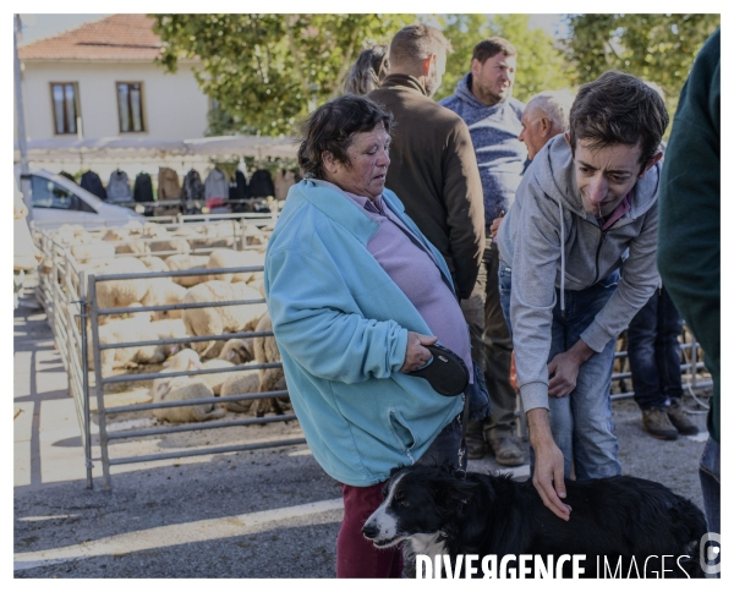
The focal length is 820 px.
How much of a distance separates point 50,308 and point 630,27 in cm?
1075

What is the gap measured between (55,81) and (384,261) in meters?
33.4

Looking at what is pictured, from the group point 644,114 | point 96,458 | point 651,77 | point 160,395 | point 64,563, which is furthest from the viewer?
point 651,77

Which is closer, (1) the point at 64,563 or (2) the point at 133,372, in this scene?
(1) the point at 64,563

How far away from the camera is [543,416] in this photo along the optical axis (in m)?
2.67

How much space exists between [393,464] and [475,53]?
3346mm

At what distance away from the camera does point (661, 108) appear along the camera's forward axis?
2.46 metres

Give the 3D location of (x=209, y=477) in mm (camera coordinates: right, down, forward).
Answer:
(-963, 1112, 5000)

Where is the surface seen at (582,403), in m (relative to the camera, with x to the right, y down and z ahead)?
(0.78, 0.38, 2.93)

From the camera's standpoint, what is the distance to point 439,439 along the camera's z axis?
2.89 meters

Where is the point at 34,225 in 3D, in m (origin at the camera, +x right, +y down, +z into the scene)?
(-5.56, -1.18, 13.66)

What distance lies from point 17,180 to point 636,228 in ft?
54.0

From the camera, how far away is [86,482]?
4949 millimetres

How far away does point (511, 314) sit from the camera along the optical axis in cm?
283

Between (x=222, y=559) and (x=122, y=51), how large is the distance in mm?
32322

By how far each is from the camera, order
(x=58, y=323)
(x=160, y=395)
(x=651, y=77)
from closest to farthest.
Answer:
(x=160, y=395) < (x=58, y=323) < (x=651, y=77)

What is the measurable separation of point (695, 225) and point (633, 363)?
439 centimetres

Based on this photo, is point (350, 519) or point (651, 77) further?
point (651, 77)

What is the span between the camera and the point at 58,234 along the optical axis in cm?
1198

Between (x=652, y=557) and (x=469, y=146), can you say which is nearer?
(x=652, y=557)

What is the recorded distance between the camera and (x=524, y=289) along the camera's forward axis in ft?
9.13

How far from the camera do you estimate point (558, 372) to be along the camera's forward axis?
291cm

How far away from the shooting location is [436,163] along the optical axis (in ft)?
13.4
